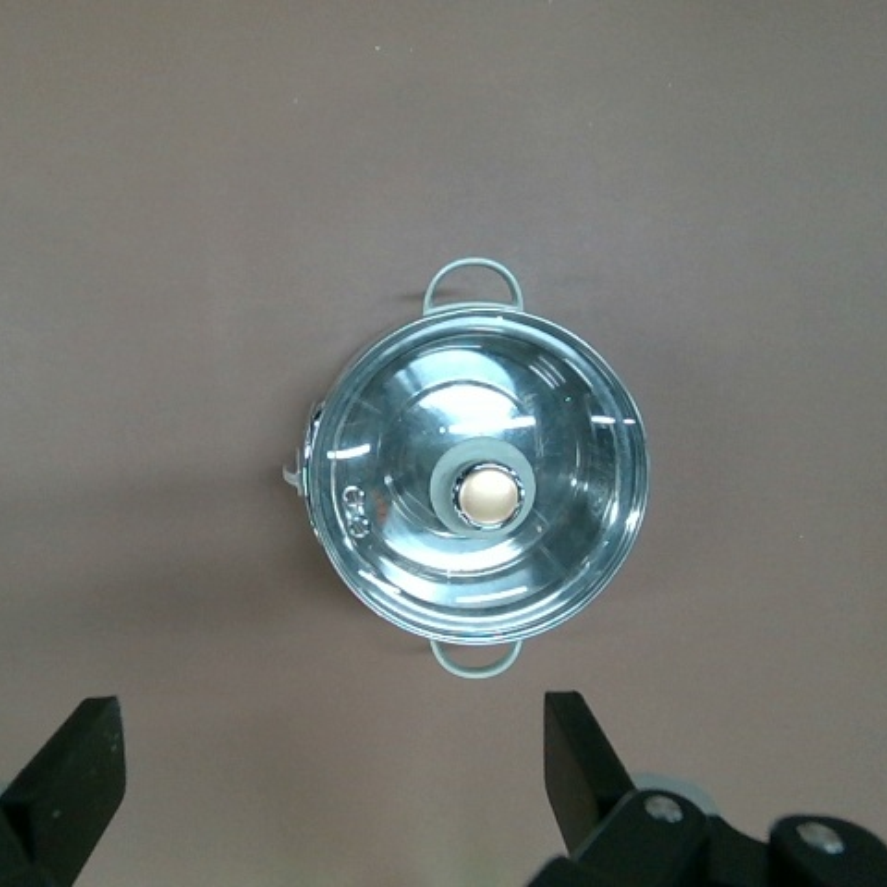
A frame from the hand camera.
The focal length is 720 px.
* **the steel pot at (470, 475) lateral displacement (cm):** 7 to the right
* **axial distance tip to the steel pot at (470, 475) (cm):** 30
